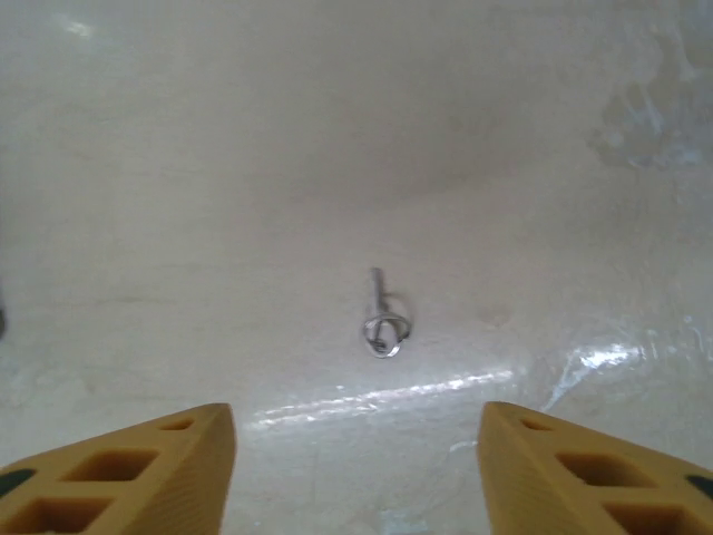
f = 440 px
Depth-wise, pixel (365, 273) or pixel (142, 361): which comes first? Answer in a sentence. Between pixel (365, 273) and pixel (142, 361), the lens is nearest to pixel (365, 273).
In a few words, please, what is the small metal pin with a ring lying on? A pale, shiny surface
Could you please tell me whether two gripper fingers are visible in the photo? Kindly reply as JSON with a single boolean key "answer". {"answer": true}
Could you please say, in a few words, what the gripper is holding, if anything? Nothing
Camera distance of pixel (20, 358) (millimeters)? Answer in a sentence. The estimated depth of pixel (20, 358) from the camera is 201 mm.
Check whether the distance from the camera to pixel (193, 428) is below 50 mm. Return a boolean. false
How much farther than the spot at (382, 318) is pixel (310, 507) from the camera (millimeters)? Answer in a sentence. Seen from the camera, pixel (310, 507) lies further off than the spot at (382, 318) by about 28 mm.
